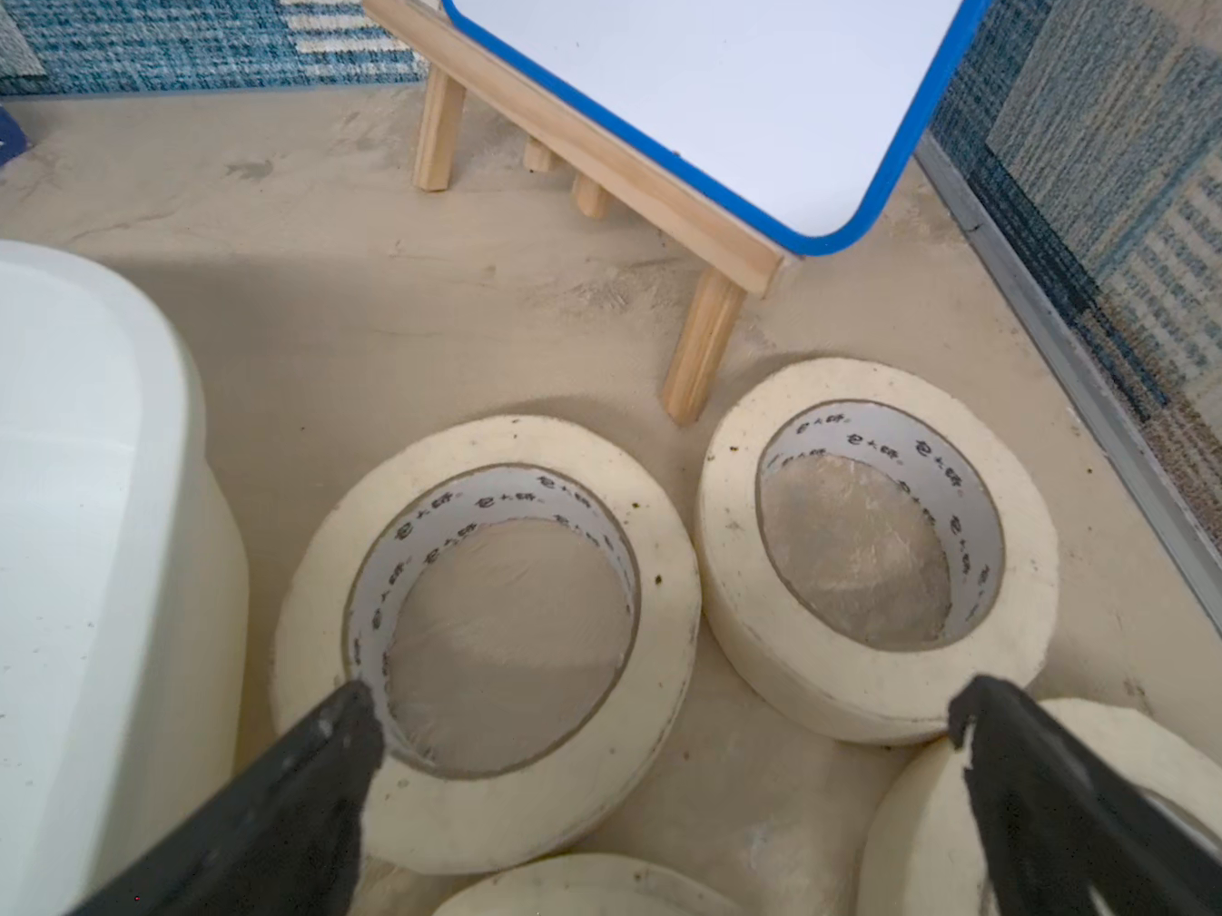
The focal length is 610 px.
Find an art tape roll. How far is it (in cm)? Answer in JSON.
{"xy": [501, 469], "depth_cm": 19.7}
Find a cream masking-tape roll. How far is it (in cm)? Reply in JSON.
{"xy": [925, 870], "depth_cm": 14.8}
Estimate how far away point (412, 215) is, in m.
0.311
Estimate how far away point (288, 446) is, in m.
0.234
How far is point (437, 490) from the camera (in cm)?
19.1
